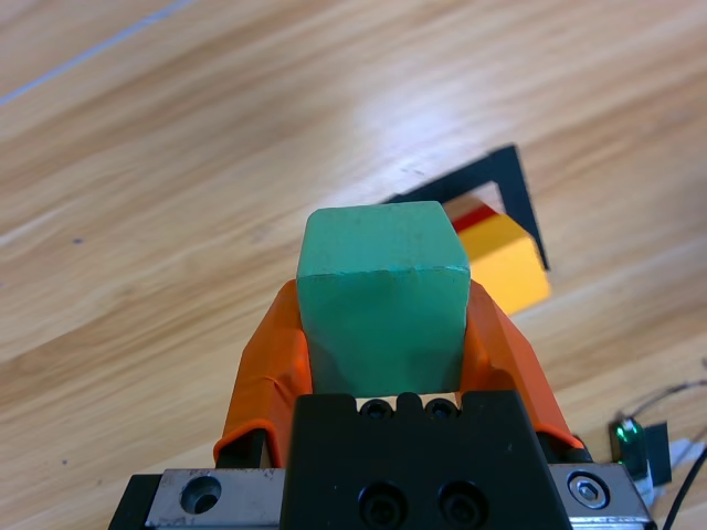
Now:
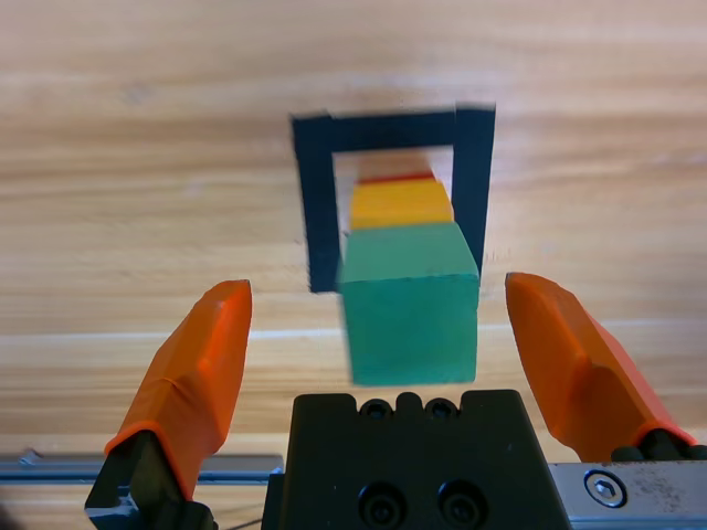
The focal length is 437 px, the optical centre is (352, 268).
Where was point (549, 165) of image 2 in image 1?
[568, 165]
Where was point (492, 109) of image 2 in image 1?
[512, 145]
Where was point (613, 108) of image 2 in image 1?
[599, 109]
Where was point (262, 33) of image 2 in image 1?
[335, 160]
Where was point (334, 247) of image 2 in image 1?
hidden
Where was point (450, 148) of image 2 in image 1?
[491, 183]
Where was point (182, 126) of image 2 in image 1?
[297, 242]
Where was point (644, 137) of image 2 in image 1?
[630, 119]
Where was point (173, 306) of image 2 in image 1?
hidden
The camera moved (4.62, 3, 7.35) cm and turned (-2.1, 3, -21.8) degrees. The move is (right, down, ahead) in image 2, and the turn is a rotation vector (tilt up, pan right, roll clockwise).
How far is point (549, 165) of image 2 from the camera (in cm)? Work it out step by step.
In image 1: (568, 165)
Lens distortion: small
Corrected for the turn = (568, 165) rotated by (2.1, -3, 21.8) degrees = (567, 233)
Parallax in y = 233 - 165 = 68 px
Pixels from centre = 233 - 268 = -35 px
Depth = (focal length · move down - pixels from centre · move ahead) / parallax = (437 · 3 - (-35) · 7.35) / 68 = (1311 - (-257.25)) / 68 = 1568.25 / 68 = 23.1 cm
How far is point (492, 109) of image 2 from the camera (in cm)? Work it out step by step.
In image 1: (512, 145)
Lens distortion: small
Corrected for the turn = (512, 145) rotated by (2.1, -3, 21.8) degrees = (525, 194)
Parallax in y = 194 - 109 = 85 px
Pixels from centre = 194 - 268 = -74 px
Depth = (focal length · move down - pixels from centre · move ahead) / parallax = (437 · 3 - (-74) · 7.35) / 85 = (1311 - (-543.9)) / 85 = 1854.9 / 85 = 21.8 cm
